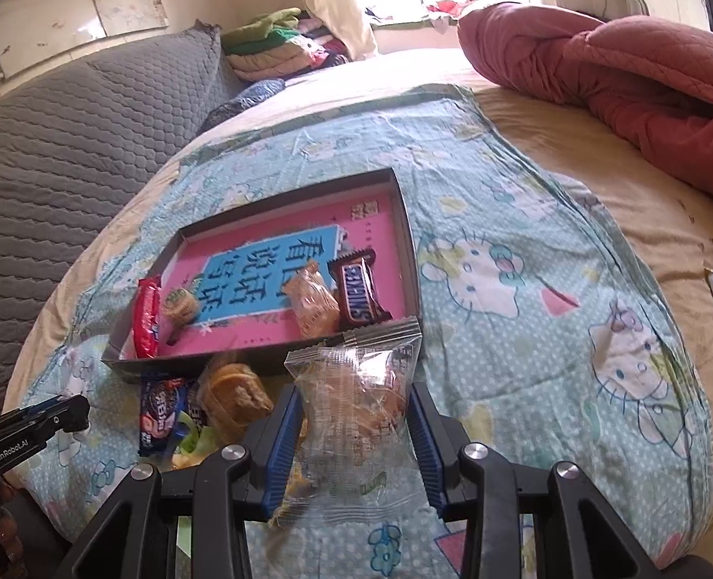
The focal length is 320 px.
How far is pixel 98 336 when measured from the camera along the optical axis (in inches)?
12.58

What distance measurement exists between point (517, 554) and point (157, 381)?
26.4 centimetres

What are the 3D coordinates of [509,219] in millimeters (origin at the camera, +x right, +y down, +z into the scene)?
(151, -72, 283)

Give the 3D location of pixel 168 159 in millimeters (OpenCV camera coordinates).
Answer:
(-666, -476, 917)

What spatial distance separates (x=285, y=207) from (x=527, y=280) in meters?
0.28

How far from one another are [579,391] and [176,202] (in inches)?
26.85

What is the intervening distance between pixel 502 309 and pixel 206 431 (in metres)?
0.22

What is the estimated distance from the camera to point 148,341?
0.24 metres

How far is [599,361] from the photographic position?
0.518 feet

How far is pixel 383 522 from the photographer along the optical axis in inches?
5.10

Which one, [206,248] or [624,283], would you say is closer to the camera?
[624,283]

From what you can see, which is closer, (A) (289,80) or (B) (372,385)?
(B) (372,385)

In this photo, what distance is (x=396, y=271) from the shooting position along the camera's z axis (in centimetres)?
25.5

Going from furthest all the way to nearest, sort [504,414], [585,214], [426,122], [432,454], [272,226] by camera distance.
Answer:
[426,122], [272,226], [585,214], [504,414], [432,454]

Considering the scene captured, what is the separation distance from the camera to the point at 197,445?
162 mm

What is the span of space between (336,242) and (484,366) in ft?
0.61

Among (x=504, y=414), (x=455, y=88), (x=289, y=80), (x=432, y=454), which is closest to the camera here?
(x=432, y=454)

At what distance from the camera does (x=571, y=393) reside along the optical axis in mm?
150

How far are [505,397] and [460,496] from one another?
11.7 centimetres

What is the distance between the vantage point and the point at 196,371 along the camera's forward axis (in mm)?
215

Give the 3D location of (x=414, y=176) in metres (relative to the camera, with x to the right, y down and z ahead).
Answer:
(0.072, -0.142, 0.375)

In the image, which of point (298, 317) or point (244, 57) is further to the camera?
point (244, 57)

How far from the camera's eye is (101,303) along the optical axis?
36.0cm
